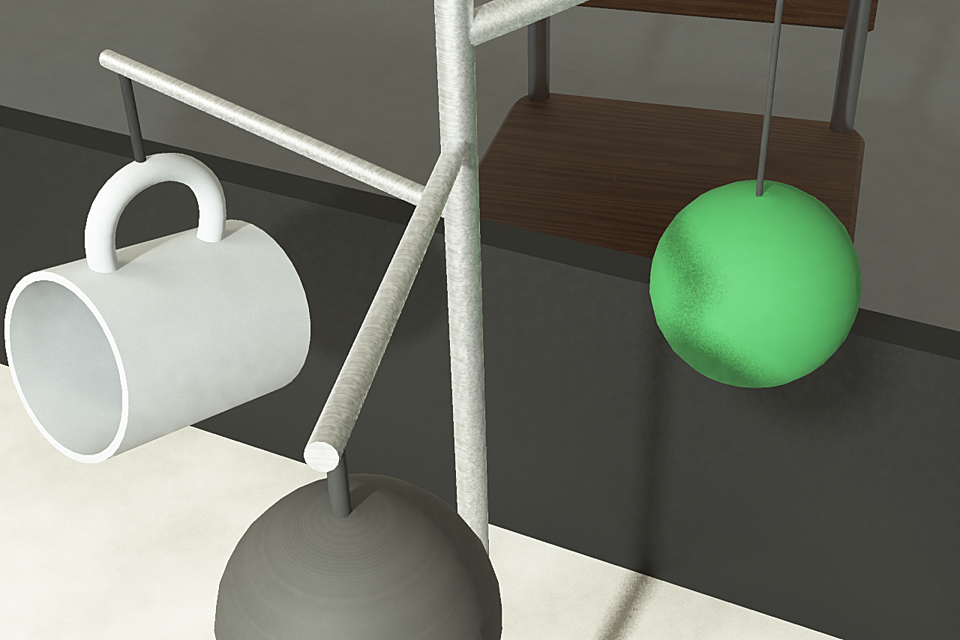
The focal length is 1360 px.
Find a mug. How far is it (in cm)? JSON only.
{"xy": [159, 320], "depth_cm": 46.6}
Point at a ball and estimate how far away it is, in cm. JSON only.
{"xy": [755, 284], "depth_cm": 40.6}
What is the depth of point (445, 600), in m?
0.245
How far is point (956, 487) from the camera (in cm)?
58.5
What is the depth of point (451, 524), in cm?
25.7
